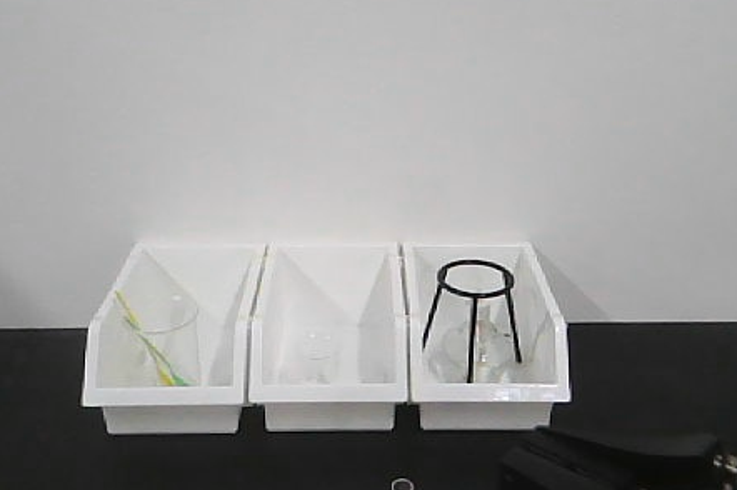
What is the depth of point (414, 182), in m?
0.949
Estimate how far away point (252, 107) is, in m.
0.911
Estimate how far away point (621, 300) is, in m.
1.015
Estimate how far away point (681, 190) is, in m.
0.963
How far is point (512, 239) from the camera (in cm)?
97.3
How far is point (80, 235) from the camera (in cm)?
97.3
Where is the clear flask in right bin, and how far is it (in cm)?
(449, 355), 94.1 cm
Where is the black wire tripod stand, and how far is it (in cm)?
(444, 285), 98.0 cm
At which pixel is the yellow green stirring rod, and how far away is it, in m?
(167, 370), 0.903 m
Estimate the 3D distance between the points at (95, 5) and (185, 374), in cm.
40.9
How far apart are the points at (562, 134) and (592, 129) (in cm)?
3.4
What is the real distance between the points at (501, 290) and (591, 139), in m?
0.204
